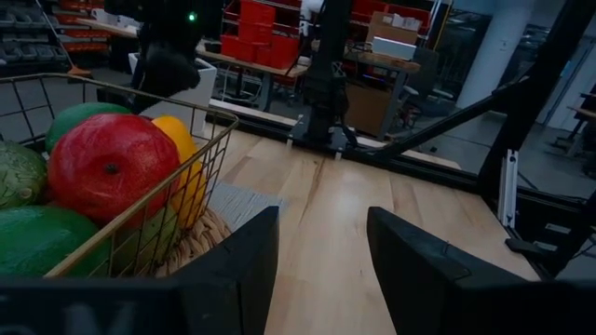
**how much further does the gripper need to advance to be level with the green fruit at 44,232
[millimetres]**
35

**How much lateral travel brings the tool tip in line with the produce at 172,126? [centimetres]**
13.7 to the left

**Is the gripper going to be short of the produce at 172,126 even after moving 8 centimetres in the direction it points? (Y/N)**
Y

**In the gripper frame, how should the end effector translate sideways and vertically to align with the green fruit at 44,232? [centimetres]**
14.1 to the left / 2.6 down

